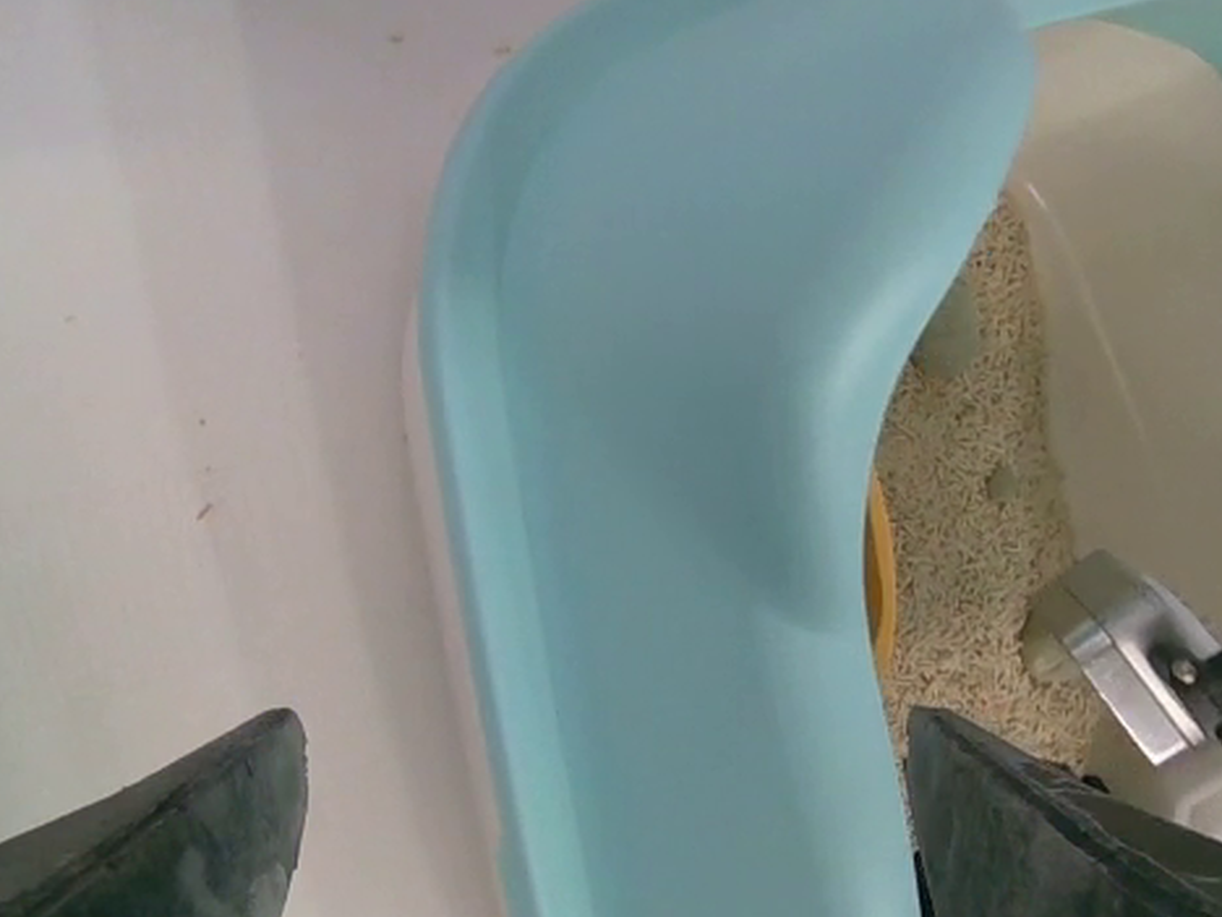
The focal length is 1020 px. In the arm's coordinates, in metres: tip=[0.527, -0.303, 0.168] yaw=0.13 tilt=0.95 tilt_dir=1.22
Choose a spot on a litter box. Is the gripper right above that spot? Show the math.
Litter box: pixel (719, 194)
Spot straight below the gripper: (314, 649)
Error right in the image ~ 0.026 m
Error up in the image ~ 0.083 m
Image right, in the arm's axes = (cos(yaw), sin(yaw)) = (cos(0.13), sin(0.13)) = (0.992, 0.130)
Image up, in the arm's axes = (-sin(yaw), cos(yaw)) = (-0.130, 0.992)
Move = error right * image right + error up * image up = 0.026 * (0.992, 0.130) + 0.083 * (-0.130, 0.992) = (0.015, 0.086) m
Target = tip + move = (0.527, -0.303) + (0.015, 0.086) = (0.542, -0.217) m
Length of the move = sqrt(0.015**2 + 0.086**2) = 0.087 m
Lined up (within 0.02 m)? 0.087 >= 0.02, so no
